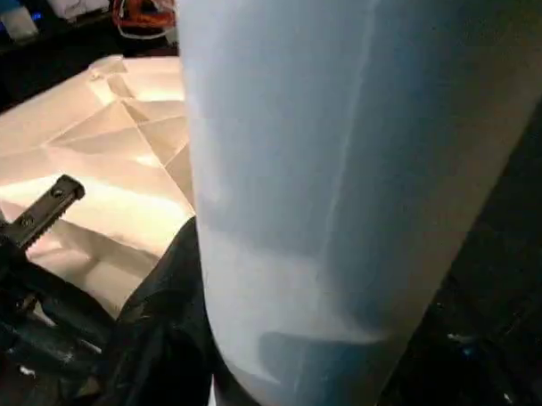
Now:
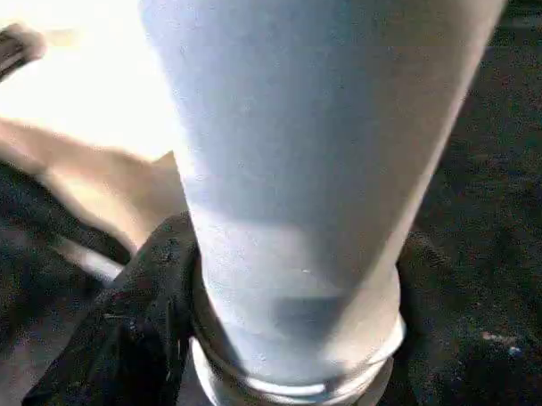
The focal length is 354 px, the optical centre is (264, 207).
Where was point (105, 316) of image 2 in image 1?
on the gripper
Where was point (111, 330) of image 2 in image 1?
on the gripper
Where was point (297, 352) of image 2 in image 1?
out of view
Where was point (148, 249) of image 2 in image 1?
on the gripper
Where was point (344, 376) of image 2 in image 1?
out of view
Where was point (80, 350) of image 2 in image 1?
on the gripper
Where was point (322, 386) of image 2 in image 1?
out of view
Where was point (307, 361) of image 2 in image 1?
out of view
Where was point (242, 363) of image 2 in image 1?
out of view
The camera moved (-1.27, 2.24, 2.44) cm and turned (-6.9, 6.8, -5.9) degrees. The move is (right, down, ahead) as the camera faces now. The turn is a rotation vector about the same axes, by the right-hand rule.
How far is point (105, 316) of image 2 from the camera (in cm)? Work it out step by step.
Match in image 1: it moves with the camera, so can't triangulate
Estimated depth ≈ 6.5 cm
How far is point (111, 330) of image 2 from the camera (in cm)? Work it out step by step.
Match in image 1: it moves with the camera, so can't triangulate
Estimated depth ≈ 6.2 cm
